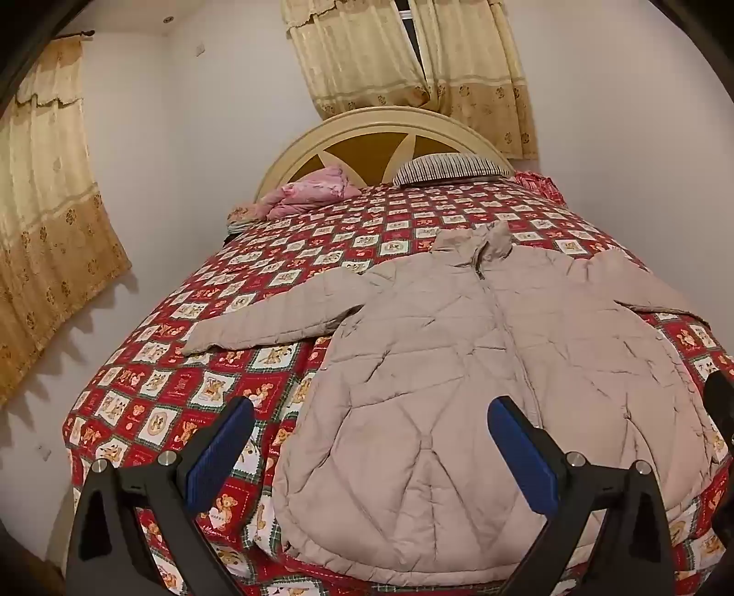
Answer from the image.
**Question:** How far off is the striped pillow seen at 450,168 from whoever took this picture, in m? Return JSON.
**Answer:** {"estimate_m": 1.28}

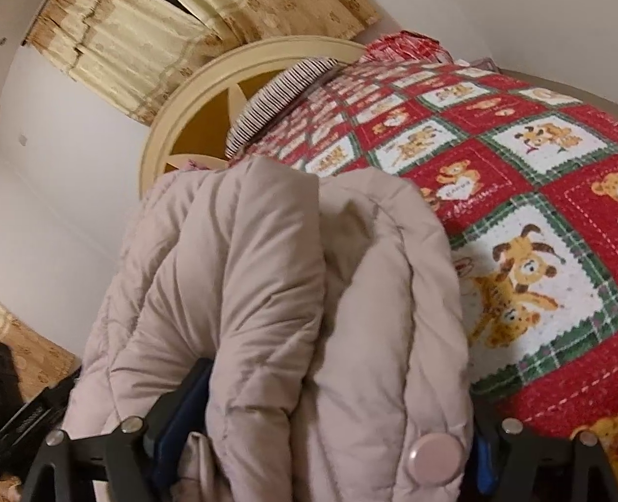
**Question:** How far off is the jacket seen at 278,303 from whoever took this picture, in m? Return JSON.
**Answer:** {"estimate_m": 0.09}

